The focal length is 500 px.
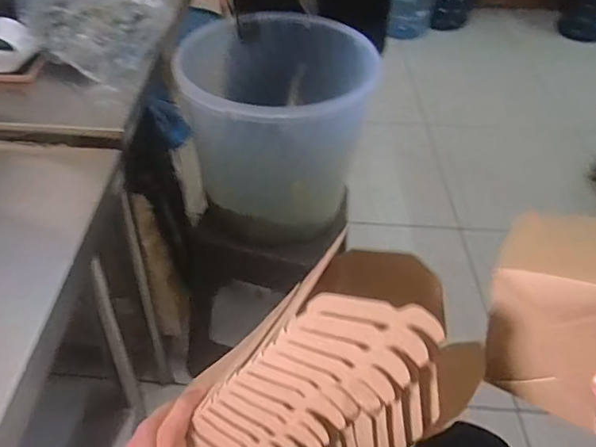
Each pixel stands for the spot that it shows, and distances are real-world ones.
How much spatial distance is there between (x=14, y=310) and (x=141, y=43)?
478 mm

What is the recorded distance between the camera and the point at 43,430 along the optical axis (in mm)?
923

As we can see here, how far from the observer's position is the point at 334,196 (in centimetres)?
97.7

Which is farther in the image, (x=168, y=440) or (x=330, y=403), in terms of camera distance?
(x=168, y=440)

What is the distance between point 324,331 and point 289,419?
0.205 ft

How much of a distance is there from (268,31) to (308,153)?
0.293 meters

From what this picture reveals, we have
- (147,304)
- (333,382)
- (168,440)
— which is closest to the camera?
(333,382)

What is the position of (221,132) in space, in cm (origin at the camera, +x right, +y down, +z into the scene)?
(-11.9, -14.1, 75.1)

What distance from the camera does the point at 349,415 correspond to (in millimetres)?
308

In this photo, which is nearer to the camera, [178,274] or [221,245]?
[221,245]

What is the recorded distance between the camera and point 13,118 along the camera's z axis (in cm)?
86.4

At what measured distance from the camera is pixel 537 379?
326mm

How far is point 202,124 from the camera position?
2.476 ft

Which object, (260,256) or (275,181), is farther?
(260,256)

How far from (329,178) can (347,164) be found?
0.132 feet

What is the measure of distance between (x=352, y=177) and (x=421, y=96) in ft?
2.700

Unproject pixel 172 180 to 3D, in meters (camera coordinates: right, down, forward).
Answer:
(-0.257, -0.089, 0.987)

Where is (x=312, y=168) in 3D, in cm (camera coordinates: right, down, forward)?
(2.2, -9.6, 85.5)

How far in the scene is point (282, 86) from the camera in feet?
3.511

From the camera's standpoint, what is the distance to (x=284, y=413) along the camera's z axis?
0.326m

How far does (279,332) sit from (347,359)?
1.89 inches

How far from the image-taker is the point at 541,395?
1.075ft

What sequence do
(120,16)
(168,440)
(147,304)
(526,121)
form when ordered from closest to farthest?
(168,440) < (120,16) < (147,304) < (526,121)
